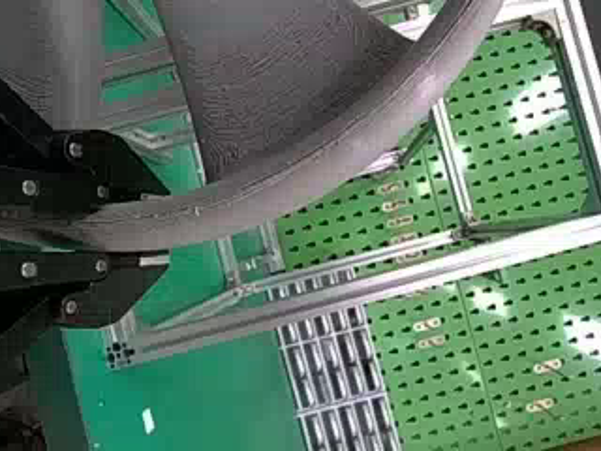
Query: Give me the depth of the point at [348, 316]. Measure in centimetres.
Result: It's about 98.6 cm away.
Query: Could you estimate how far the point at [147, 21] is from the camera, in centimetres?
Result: I'd estimate 59.8 cm.
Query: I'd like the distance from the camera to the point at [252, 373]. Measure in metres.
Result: The camera is 0.730 m from the point at [252, 373].
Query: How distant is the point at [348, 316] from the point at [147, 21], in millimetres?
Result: ~727 mm
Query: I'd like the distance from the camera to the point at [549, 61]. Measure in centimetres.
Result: The depth is 111.7 cm.
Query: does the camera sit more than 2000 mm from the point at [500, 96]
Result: No
